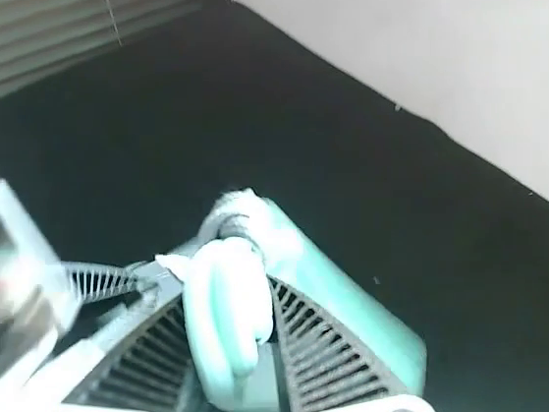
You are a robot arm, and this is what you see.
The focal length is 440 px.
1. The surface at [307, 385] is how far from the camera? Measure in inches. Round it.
3 inches
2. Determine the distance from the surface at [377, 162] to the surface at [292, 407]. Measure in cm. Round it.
47 centimeters
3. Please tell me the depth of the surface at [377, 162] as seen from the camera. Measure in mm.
525 millimeters
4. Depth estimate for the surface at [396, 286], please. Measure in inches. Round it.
16 inches
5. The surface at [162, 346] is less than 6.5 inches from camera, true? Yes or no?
yes
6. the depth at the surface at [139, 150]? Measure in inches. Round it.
21 inches
